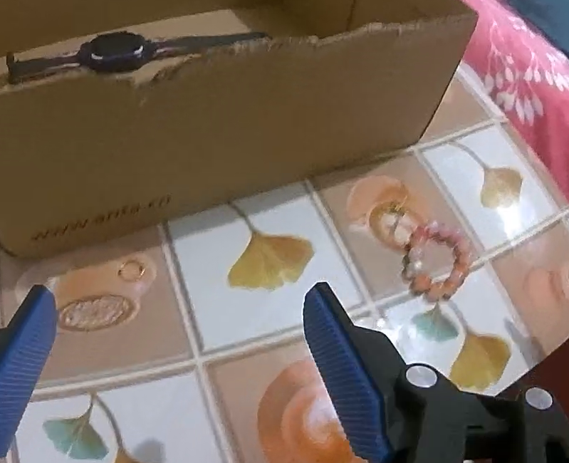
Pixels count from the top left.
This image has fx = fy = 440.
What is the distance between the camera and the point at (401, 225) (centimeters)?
Maybe 27.7 centimeters.
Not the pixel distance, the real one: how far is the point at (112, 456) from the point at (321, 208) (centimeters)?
Best guess: 18.3 centimeters.
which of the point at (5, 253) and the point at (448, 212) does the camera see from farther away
The point at (448, 212), I'd say.
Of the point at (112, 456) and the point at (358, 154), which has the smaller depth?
That would be the point at (112, 456).
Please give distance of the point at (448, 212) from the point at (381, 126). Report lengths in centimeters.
Roughly 7.7 centimeters.
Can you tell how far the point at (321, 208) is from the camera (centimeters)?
About 27.1 centimeters from the camera.
